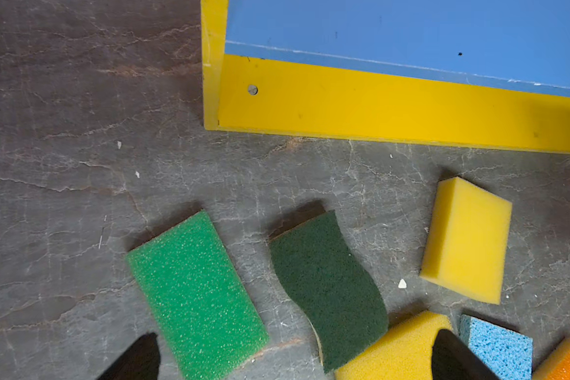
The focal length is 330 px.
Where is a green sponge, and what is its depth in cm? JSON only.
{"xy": [183, 269], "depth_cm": 26.0}
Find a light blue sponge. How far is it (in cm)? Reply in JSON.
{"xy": [502, 348], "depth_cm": 32.4}
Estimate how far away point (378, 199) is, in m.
0.34
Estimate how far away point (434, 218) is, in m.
0.34
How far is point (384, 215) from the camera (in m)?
0.34
